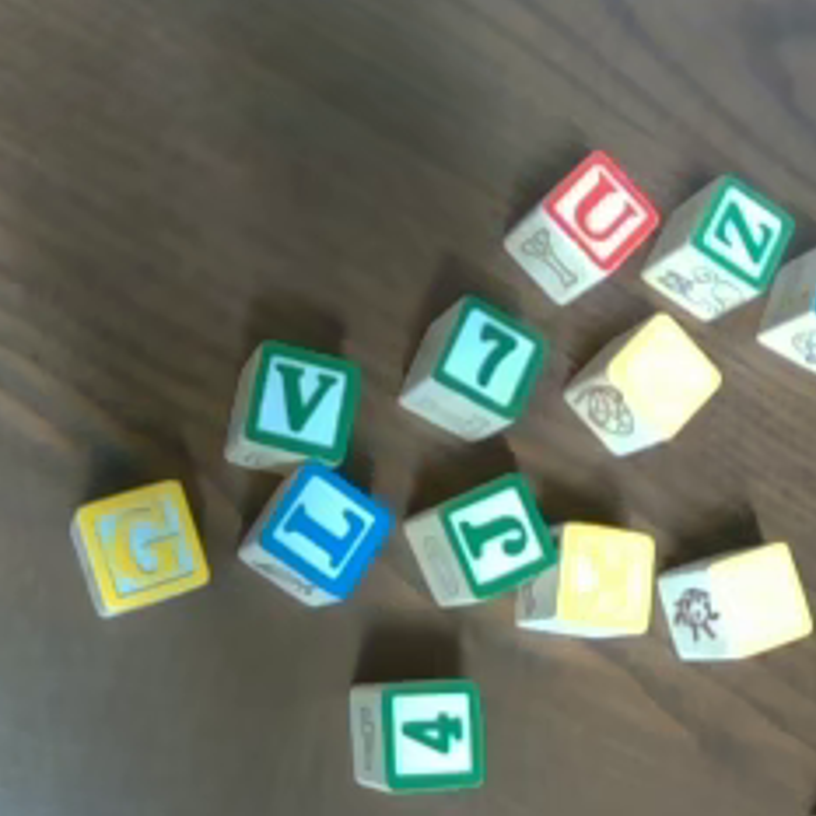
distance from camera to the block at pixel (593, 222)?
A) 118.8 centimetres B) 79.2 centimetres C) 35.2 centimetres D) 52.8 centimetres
C)
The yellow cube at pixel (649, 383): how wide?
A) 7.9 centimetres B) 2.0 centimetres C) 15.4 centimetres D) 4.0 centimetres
D)
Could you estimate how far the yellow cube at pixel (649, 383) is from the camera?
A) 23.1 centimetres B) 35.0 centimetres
B)
